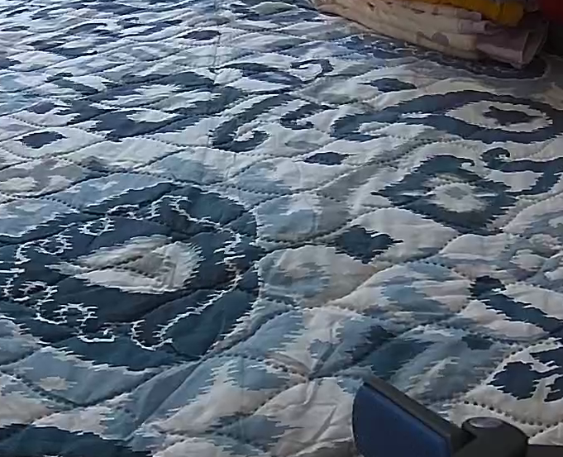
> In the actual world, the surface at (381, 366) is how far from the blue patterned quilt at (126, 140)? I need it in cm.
~25.9 cm
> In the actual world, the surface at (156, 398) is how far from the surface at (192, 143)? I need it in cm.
~22.1 cm
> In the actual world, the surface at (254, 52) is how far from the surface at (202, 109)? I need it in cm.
~12.1 cm
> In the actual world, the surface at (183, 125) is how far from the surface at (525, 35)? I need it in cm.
~36.0 cm
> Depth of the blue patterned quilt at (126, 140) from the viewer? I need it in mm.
~446 mm
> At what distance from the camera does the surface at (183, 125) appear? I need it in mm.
~464 mm
